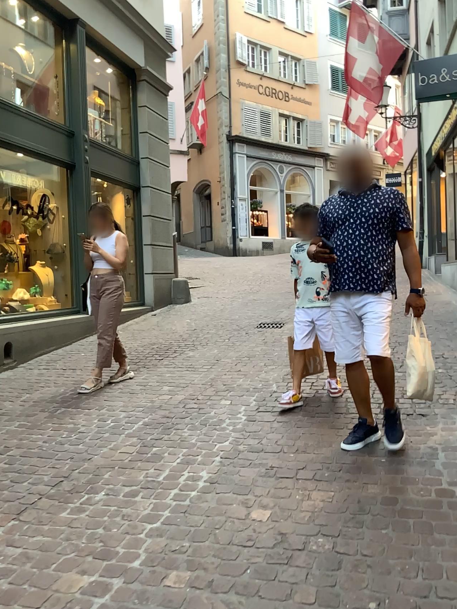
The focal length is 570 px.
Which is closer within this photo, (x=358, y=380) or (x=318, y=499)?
(x=318, y=499)

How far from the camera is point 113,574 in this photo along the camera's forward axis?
2.23 m

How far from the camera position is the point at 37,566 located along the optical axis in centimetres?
231

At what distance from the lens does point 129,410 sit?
4.27 meters

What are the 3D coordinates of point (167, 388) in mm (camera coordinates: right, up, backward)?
(-509, -701, -4818)

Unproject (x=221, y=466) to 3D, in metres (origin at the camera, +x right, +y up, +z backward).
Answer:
(-0.04, -0.88, -3.14)

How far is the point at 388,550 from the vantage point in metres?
2.25

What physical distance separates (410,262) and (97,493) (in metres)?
2.07

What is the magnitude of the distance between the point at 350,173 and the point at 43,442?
252 centimetres

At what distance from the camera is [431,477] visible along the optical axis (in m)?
2.83

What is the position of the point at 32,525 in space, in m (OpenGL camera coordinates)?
(-0.88, -1.00, -2.64)

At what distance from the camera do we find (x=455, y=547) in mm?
2226

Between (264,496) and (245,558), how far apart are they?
1.67ft

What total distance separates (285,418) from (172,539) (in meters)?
1.57

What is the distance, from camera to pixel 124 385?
16.3 ft

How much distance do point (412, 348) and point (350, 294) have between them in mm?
442

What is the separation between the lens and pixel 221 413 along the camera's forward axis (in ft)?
13.4

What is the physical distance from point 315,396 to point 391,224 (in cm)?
154

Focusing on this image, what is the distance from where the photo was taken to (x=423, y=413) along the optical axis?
378 centimetres

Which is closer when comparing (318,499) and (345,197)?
(318,499)
